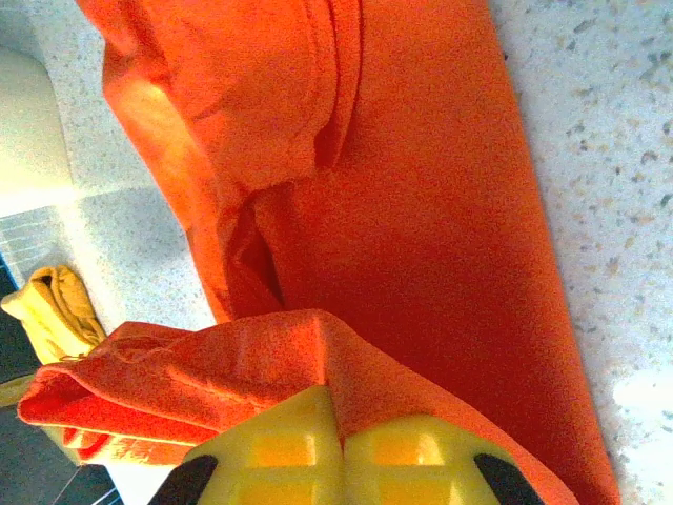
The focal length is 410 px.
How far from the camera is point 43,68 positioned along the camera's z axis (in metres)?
0.32

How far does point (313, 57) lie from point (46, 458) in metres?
0.20

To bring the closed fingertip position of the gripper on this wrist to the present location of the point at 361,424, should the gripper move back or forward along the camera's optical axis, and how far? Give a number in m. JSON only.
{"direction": "back", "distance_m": 0.020}

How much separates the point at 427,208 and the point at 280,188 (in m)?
0.07

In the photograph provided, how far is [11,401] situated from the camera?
7.01 inches

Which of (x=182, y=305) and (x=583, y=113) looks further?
(x=182, y=305)

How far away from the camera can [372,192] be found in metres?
0.16

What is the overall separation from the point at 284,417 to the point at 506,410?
0.369 ft

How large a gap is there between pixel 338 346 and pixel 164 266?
24.3 cm

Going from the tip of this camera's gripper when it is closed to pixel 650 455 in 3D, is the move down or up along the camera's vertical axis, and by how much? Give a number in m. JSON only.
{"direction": "down", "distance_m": 0.032}

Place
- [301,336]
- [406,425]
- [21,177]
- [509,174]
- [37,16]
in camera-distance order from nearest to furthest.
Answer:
[406,425] < [301,336] < [509,174] < [37,16] < [21,177]

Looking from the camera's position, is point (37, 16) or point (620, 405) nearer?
point (620, 405)

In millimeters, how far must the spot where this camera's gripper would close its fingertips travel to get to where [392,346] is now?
86

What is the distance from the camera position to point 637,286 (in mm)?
123

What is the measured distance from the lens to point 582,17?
0.360ft

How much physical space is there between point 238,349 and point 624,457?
0.14 metres

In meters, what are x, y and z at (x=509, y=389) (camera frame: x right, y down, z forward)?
(0.064, 0.050, 0.153)

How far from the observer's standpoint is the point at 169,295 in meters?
0.31

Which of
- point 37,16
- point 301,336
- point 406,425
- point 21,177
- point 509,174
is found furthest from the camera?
point 21,177

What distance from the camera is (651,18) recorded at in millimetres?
102

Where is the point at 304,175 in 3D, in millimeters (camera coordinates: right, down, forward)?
(-14, -33, 169)

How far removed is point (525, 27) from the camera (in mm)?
118

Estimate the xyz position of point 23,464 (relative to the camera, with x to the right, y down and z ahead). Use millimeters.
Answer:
(-130, 86, 168)

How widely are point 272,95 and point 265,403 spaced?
0.395 feet

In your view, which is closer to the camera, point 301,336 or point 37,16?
point 301,336

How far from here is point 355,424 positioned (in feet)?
0.24

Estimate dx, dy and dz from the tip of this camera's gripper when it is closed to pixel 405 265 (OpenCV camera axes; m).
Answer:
(0.025, -0.031, 0.070)
